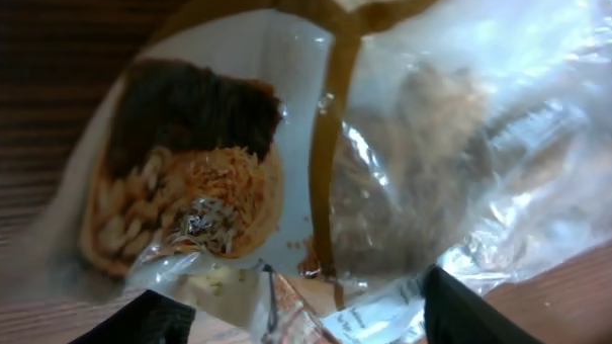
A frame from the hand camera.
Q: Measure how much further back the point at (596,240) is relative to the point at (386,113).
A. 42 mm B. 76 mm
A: B.
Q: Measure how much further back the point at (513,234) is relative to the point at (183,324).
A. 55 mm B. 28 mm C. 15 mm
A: A.
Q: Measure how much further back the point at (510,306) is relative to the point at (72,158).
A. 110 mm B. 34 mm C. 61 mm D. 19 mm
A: A.
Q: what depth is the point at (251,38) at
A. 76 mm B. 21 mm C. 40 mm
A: A.
